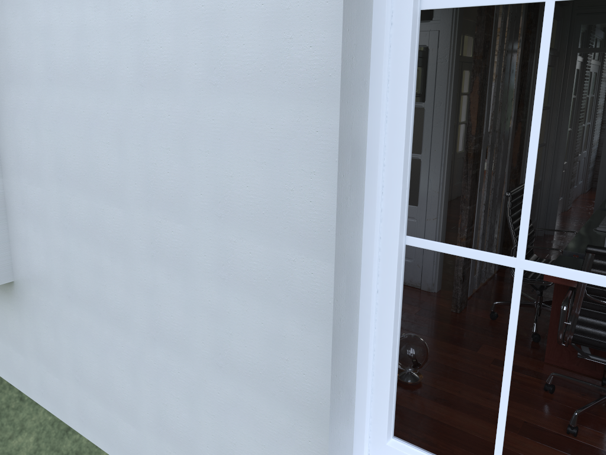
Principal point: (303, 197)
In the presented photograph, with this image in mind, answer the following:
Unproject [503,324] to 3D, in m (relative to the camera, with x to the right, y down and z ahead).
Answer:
(1.52, 0.96, 3.97)

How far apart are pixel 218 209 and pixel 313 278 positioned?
43 cm

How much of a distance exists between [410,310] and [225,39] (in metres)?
3.09

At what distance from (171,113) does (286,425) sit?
115 cm

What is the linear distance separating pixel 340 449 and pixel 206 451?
2.98 ft

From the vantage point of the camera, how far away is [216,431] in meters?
2.02

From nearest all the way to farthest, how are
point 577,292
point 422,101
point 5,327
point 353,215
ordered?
point 353,215 → point 577,292 → point 5,327 → point 422,101

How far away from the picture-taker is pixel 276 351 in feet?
5.76

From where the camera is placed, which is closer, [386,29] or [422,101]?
[386,29]

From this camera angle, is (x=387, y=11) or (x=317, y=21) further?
(x=317, y=21)

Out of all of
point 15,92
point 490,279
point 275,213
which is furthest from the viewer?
point 490,279

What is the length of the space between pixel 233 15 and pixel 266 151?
0.43 metres

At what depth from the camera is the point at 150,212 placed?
204cm

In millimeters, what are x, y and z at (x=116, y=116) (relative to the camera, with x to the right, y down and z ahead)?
(-736, -322, 2064)

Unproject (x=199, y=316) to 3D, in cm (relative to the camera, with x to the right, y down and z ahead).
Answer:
(-39, 44, 196)

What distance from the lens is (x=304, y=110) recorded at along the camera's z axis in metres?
1.52

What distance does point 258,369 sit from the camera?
5.97 feet

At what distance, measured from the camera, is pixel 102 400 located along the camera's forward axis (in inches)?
98.7

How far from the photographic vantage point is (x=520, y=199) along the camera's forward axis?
13.0 ft

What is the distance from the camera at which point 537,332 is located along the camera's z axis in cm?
370

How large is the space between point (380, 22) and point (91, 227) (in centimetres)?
166

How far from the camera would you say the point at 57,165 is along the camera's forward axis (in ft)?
7.83

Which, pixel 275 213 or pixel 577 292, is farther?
pixel 577 292
